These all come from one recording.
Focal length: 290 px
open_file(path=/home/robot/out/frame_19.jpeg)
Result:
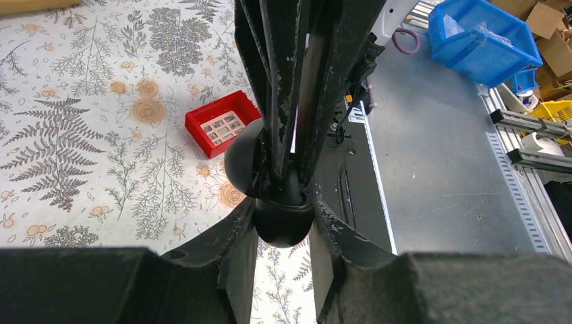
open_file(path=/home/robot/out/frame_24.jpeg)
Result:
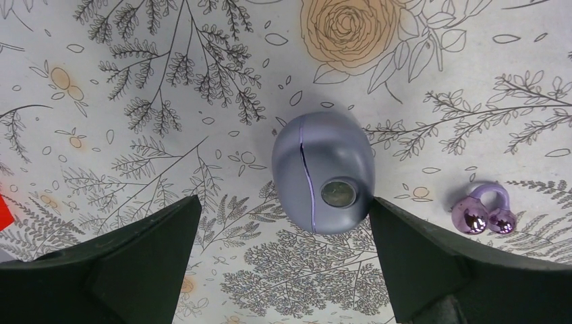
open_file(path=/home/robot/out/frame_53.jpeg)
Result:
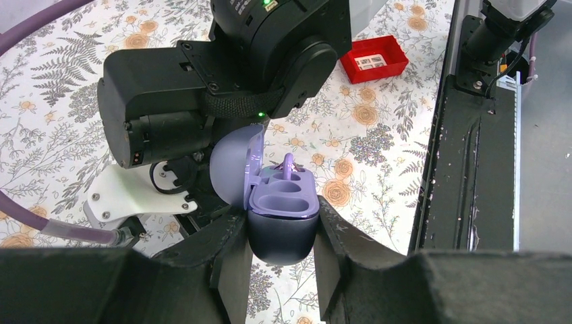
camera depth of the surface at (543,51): 56 cm.
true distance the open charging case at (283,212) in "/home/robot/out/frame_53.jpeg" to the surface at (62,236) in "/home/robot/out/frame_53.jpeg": 16 cm.
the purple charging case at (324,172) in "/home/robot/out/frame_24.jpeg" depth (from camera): 13 cm.
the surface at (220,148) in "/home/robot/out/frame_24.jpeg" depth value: 16 cm.
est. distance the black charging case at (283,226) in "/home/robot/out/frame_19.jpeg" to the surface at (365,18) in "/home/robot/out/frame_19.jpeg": 7 cm.
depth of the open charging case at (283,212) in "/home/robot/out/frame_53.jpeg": 10 cm.
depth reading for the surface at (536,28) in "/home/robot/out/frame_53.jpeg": 44 cm.
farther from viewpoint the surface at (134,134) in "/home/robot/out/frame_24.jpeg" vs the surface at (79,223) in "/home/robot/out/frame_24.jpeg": The surface at (79,223) in "/home/robot/out/frame_24.jpeg".
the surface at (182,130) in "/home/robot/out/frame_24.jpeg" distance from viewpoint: 16 cm.
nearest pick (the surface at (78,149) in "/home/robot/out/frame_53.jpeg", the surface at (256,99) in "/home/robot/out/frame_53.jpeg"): The surface at (256,99) in "/home/robot/out/frame_53.jpeg".
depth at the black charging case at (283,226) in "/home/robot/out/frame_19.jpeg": 11 cm.
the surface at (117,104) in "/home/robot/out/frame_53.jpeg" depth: 15 cm.
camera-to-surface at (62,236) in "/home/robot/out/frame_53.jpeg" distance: 18 cm.
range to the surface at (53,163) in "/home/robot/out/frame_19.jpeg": 34 cm.
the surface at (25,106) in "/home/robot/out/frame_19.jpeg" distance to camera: 36 cm.
